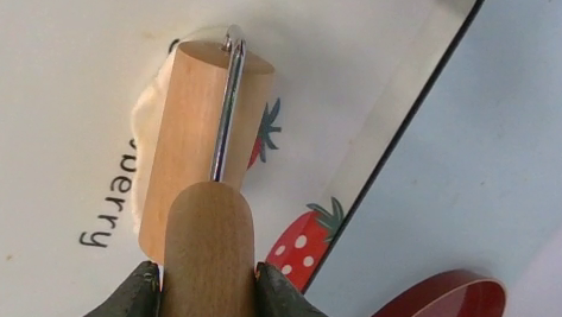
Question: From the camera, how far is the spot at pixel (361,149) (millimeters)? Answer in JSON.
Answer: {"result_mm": 329}

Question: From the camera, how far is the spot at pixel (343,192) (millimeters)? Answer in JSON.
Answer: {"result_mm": 336}

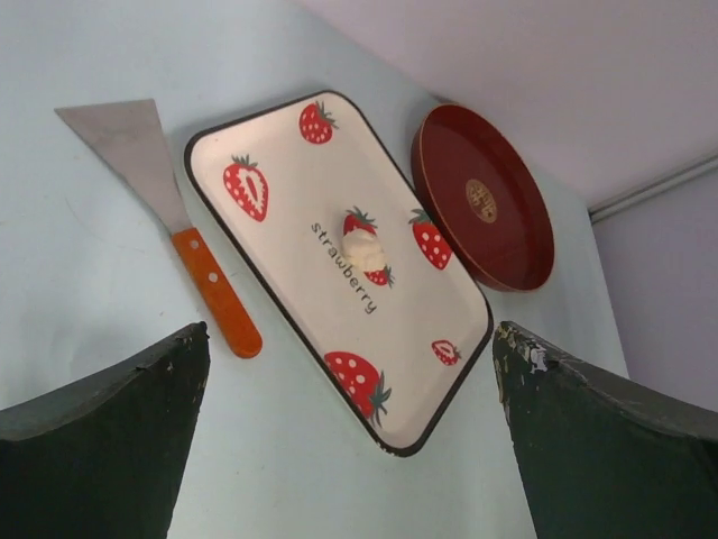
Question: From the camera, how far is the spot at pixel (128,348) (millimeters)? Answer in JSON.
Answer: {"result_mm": 340}

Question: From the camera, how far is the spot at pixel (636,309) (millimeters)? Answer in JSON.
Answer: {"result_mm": 933}

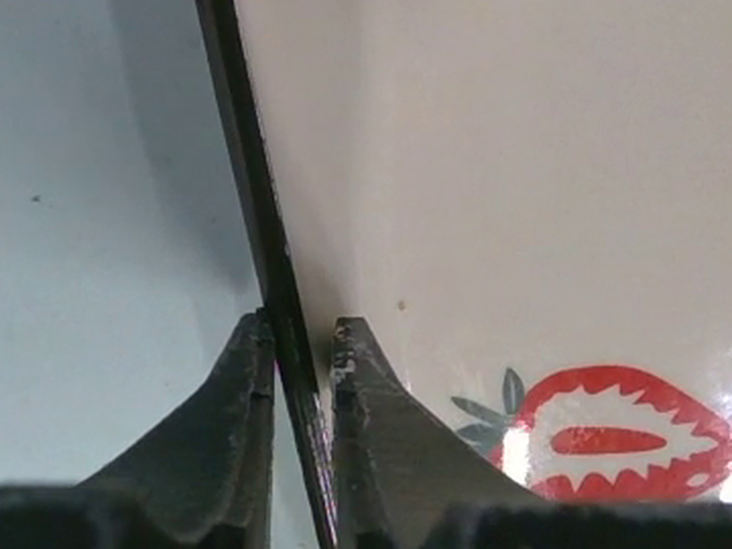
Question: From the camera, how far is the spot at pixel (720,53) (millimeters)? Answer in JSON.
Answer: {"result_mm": 150}

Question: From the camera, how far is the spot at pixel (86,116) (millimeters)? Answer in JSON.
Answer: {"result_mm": 134}

